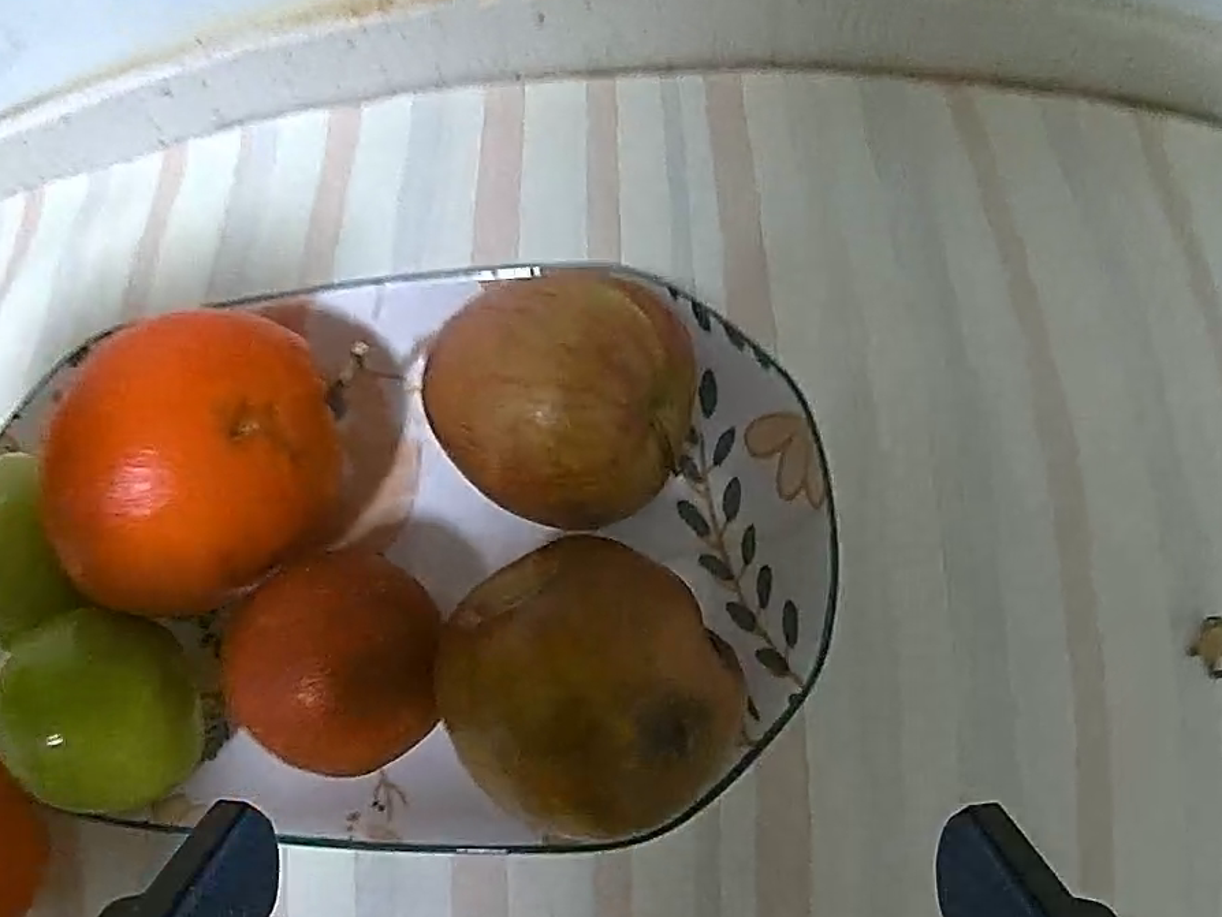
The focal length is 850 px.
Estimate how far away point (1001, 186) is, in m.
0.261
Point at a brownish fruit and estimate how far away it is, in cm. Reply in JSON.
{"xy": [591, 704], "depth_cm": 16.2}
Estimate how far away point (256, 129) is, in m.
0.290
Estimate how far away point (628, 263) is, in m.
0.262
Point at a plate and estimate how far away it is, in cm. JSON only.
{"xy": [742, 525], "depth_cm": 22.3}
